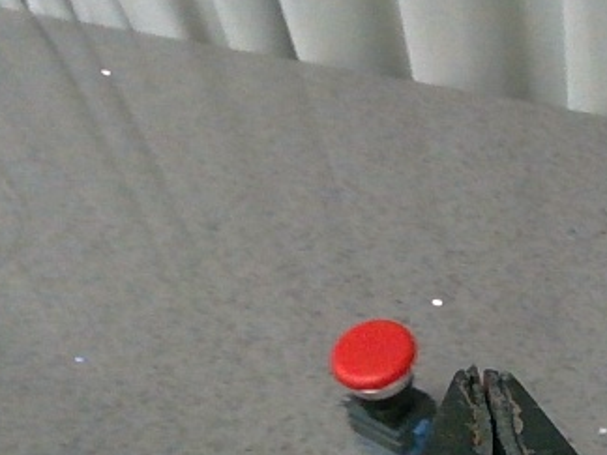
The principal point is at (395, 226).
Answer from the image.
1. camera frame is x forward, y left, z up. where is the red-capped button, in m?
(0.315, 0.010, -0.056)
